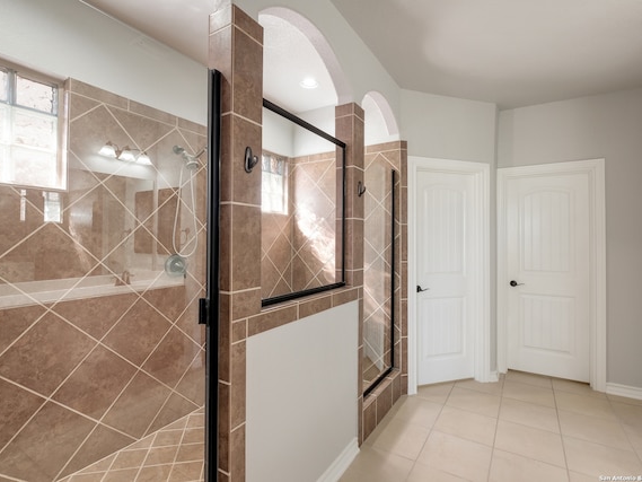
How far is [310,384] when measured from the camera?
1.66m

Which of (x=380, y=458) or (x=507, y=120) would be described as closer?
(x=380, y=458)

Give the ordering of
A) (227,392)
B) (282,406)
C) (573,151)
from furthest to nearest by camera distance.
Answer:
(573,151) > (282,406) > (227,392)

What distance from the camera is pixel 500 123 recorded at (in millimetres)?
3226

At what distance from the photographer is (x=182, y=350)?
83.1 inches

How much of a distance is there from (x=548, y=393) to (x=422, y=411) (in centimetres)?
120

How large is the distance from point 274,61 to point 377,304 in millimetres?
2054

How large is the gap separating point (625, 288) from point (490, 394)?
1449 millimetres

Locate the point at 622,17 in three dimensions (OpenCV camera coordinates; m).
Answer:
(1.76, -1.31, 1.88)

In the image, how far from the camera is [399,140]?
2.82 m

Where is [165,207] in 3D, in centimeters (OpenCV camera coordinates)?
(-92, -20, 204)

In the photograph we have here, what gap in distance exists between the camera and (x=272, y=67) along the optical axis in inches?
101

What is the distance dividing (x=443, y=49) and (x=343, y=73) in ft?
2.78

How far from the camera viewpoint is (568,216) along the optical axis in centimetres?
300

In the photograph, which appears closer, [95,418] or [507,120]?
[95,418]

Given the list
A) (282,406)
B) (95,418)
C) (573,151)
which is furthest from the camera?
(573,151)

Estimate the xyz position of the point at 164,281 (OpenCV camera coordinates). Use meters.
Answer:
(-0.96, 0.25, 2.10)

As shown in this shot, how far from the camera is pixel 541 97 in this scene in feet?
9.61

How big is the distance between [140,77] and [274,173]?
1063 mm

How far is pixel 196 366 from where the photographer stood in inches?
70.1

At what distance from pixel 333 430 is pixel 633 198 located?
3.01 m

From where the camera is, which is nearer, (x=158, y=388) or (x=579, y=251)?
(x=158, y=388)

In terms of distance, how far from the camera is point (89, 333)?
6.22 ft
